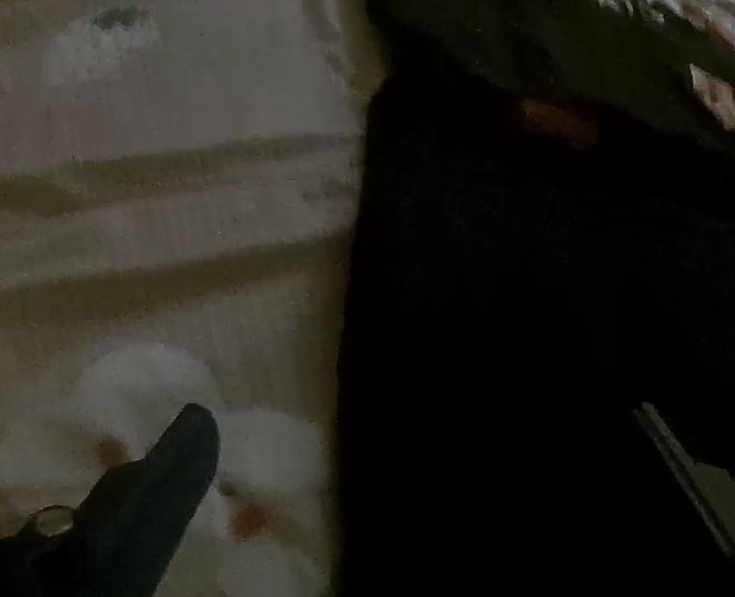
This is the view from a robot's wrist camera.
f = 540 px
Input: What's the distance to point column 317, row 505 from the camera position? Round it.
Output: 15 centimetres.
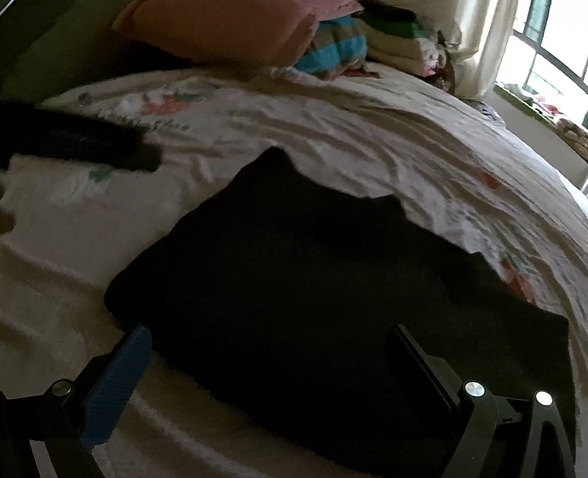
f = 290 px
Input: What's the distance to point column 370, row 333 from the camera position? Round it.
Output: 18 centimetres.
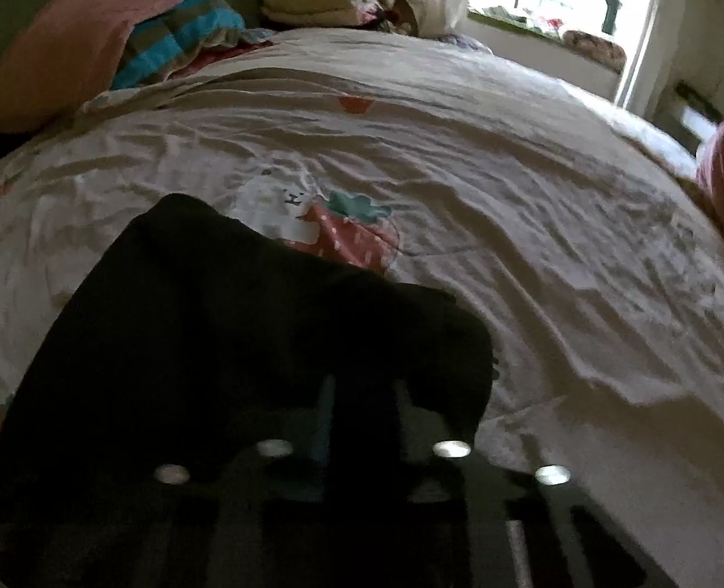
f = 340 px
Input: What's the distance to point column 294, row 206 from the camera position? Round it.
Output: 26 centimetres.
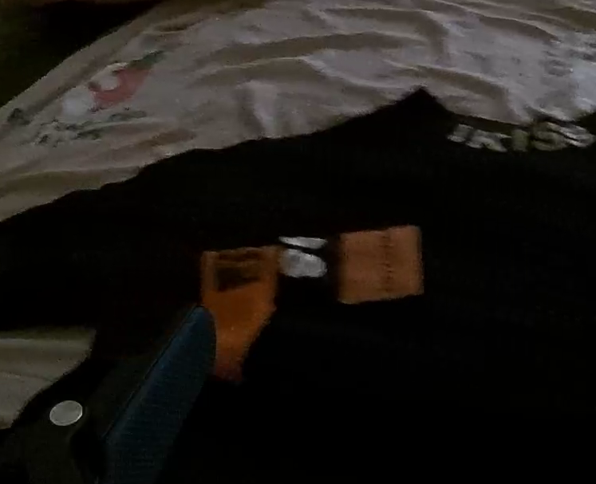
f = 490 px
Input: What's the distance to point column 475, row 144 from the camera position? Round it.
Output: 29 centimetres.
